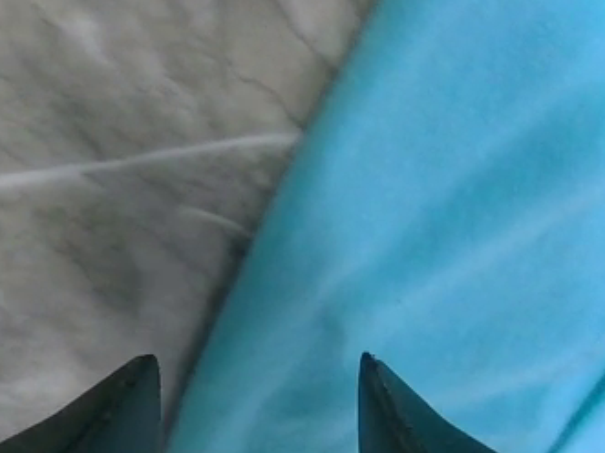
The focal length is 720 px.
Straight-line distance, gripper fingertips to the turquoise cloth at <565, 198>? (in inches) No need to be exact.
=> 3 inches
